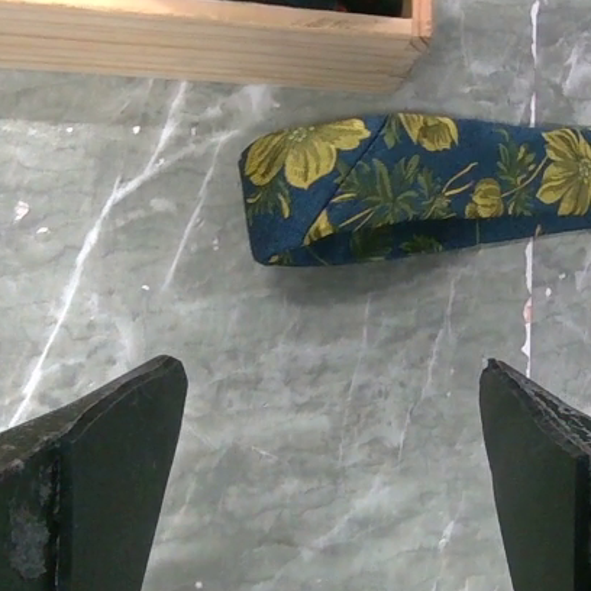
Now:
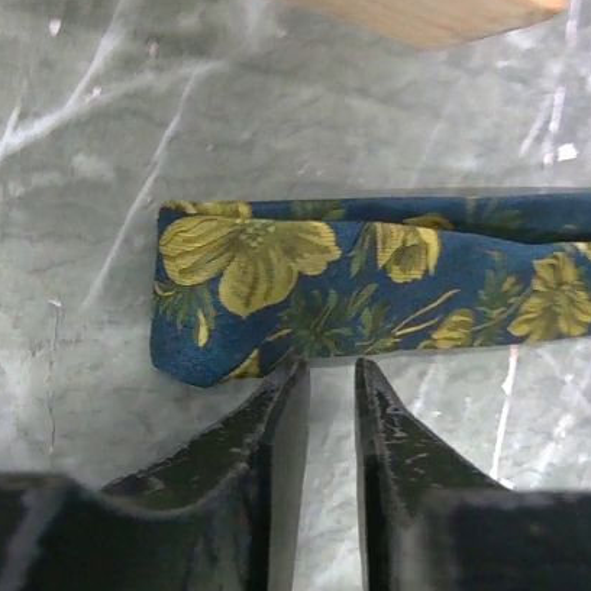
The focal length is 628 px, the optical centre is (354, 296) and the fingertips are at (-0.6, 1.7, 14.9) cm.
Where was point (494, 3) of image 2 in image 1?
[383, 45]
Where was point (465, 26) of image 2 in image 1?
[388, 67]
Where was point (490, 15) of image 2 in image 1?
[390, 53]
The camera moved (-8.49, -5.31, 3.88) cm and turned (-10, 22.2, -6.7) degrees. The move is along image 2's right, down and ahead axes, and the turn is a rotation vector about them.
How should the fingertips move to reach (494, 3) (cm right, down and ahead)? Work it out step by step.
Same point in image 1: (383, 45)
Lens distortion: small
Without the rotation = (383, 45) rotated by (10, -22.2, 6.7) degrees = (164, -121)
Parallax in x = 164 - 494 = -330 px
Pixels from centre = 164 - 354 = -190 px
Depth = (focal length * move right - pixels from centre * move ahead) / parallax = (628 * (-8.49) - (-190) * 3.88) / (-330) = (-5331.72 - (-737.2)) / (-330) = -4594.52 / (-330) = 13.9 cm
Right of the camera = (x - centre x) * depth / focal length = (494 - 354) * 13.9 / 628 = 3.1 cm
Down from the camera = (y - centre y) * depth / focal length = (3 - 296) * 13.9 / 628 = -6.5 cm
Offset = (right, down, depth) - fingertips = (3.1, -6.5, 13.9) - (-0.6, 1.7, 14.9) = (3.7, -8.2, -1.0) cm
Would closing now pinch that exact spot? no
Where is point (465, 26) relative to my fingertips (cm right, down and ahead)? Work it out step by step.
Same point in image 1: (388, 67)
Lens distortion: small
Without the rotation = (388, 67) rotated by (10, -22.2, 6.7) degrees = (167, -93)
Parallax in x = 167 - 465 = -298 px
Pixels from centre = 167 - 354 = -187 px
Depth = (focal length * move right - pixels from centre * move ahead) / parallax = (628 * (-8.49) - (-187) * 3.88) / (-298) = (-5331.72 - (-725.56)) / (-298) = -4606.16 / (-298) = 15.5 cm
Right of the camera = (x - centre x) * depth / focal length = (465 - 354) * 15.5 / 628 = 2.7 cm
Down from the camera = (y - centre y) * depth / focal length = (26 - 296) * 15.5 / 628 = -6.7 cm
Offset = (right, down, depth) - fingertips = (2.7, -6.7, 15.5) - (-0.6, 1.7, 14.9) = (3.3, -8.4, 0.6) cm
Would closing now pinch that exact spot? no
